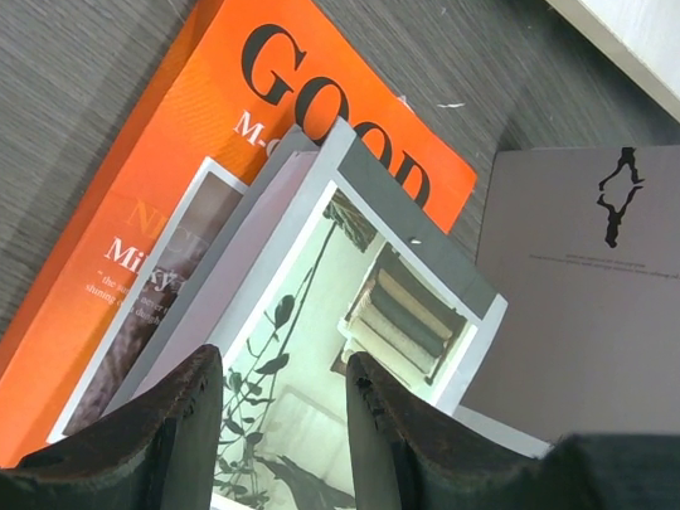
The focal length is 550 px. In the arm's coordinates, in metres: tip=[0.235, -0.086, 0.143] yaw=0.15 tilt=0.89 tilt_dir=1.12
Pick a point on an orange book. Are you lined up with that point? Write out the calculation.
Orange book: at (262, 71)
Going straight down, the gripper lands at: (147, 302)
Error right in the picture ~ 0.053 m
Error up in the picture ~ 0.098 m
Picture right, in the arm's axes = (cos(yaw), sin(yaw)) = (cos(0.15), sin(0.15)) = (0.989, 0.149)
Picture up, in the arm's axes = (-sin(yaw), cos(yaw)) = (-0.149, 0.989)
Move = error right * picture right + error up * picture up = 0.053 * (0.989, 0.149) + 0.098 * (-0.149, 0.989) = (0.038, 0.105) m
New position = tip + move = (0.235, -0.086) + (0.038, 0.105) = (0.273, 0.019) m
Length of the move = sqrt(0.038**2 + 0.105**2) = 0.112 m
Lined up (within 0.02 m)? 0.112 >= 0.02, so no
